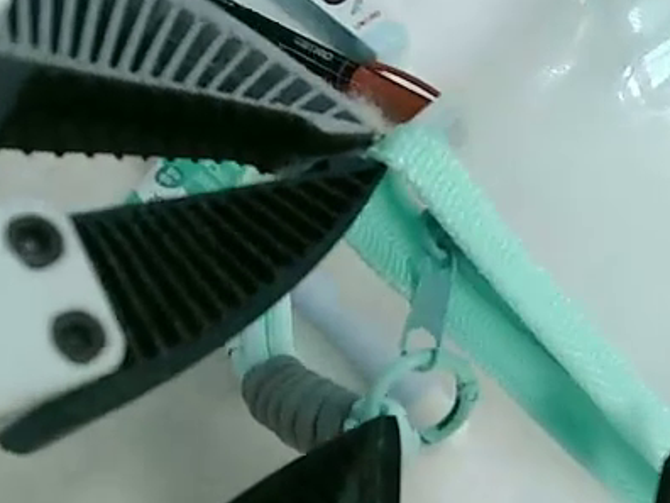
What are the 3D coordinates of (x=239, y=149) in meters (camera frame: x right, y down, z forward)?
(-0.016, -0.017, 0.131)

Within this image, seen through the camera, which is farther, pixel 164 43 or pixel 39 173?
pixel 39 173

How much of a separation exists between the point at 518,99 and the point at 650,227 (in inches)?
2.45

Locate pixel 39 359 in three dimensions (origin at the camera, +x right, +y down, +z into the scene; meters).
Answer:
(-0.032, 0.012, 0.089)

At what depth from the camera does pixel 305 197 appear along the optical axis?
123mm

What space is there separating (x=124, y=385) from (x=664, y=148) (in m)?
0.205

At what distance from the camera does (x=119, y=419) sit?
0.714ft

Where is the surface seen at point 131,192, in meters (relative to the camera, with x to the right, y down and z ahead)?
(-0.061, -0.018, 0.242)

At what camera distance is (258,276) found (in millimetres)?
111

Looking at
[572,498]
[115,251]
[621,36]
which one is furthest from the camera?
[621,36]

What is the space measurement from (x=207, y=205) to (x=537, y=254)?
14.2 cm

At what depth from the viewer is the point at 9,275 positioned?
89 mm

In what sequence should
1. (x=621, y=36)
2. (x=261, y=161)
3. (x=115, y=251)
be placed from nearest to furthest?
(x=115, y=251) → (x=261, y=161) → (x=621, y=36)

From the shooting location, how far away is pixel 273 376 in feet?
0.584

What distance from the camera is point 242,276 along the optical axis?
109 millimetres

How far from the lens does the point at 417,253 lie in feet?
0.496

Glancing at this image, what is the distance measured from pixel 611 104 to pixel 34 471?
20.8cm

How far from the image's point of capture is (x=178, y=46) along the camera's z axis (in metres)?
0.118

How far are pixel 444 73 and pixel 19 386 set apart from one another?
204 mm

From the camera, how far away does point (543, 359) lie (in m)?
0.148

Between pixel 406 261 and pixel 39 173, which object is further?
pixel 39 173

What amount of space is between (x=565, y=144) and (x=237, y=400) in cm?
13.2

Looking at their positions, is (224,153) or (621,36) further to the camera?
(621,36)
